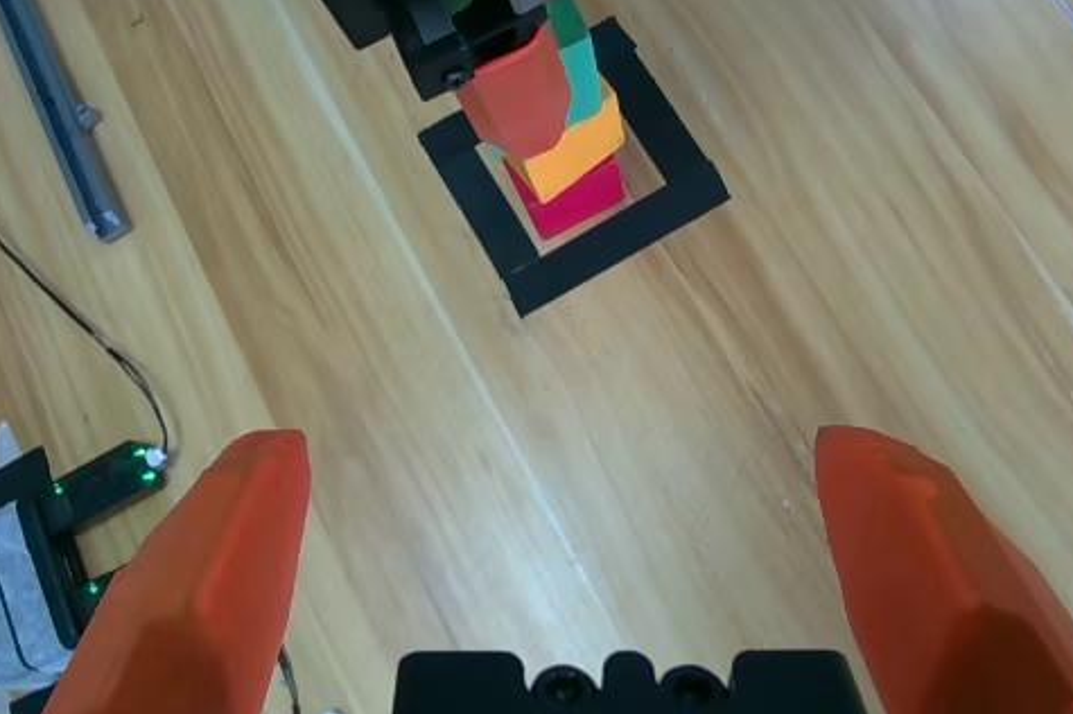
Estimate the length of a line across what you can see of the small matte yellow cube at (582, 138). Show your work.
Actual size ≈ 4.2 cm
Edges: (527, 183), (619, 109)
Size in the image = √((619 − 527)² + (183 − 109)²) = 118 px
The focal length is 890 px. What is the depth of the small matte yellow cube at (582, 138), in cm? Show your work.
Depth = focal length × actual size / size in the image = 890 × 4.2 / 118 = 31.7 cm
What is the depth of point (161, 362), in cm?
41.0
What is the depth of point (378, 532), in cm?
37.8
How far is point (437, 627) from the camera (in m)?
0.367
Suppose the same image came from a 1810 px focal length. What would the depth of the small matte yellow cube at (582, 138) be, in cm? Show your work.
Depth = focal length × actual size / size in the image = 1810 × 4.2 / 118 = 64.4 cm
